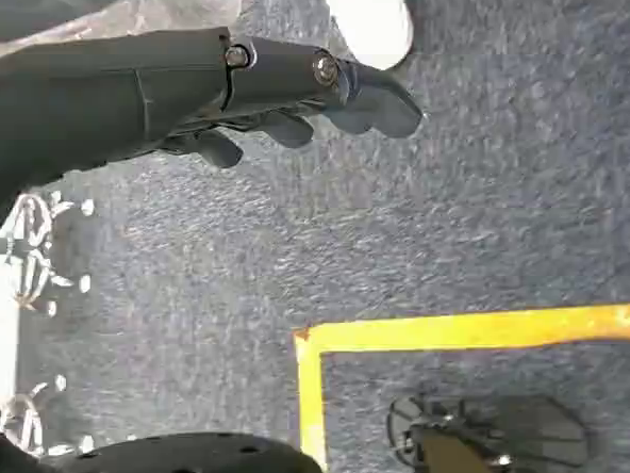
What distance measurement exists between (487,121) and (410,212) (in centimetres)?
14.2

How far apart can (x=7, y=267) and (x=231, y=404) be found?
92.4 centimetres

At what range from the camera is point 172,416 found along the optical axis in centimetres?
83.3

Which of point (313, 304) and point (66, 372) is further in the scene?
point (66, 372)

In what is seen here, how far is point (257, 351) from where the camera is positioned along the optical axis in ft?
2.407

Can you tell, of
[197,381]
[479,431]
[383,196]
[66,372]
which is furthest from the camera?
[66,372]

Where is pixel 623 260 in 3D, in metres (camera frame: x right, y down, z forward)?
(0.305, 0.024, 0.469)

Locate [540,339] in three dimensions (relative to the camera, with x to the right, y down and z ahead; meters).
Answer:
(0.241, 0.111, 0.502)

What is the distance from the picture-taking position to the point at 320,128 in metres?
0.705

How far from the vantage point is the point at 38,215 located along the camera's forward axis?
3.987 ft

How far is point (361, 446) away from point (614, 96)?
507 millimetres

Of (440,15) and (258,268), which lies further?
(258,268)

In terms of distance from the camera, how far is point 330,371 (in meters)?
0.649

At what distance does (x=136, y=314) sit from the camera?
0.928 metres

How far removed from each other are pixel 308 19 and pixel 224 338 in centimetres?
54.3

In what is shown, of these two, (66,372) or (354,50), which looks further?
(66,372)

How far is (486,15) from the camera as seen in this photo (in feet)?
1.879

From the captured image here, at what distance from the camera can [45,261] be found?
3.878 ft

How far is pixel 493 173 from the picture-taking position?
0.549m

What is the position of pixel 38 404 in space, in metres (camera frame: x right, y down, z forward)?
(-0.722, 0.439, 1.132)

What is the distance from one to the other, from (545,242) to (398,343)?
21.2cm

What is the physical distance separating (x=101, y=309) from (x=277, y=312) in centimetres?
52.0

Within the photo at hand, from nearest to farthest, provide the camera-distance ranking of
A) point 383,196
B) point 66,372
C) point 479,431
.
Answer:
point 479,431 → point 383,196 → point 66,372
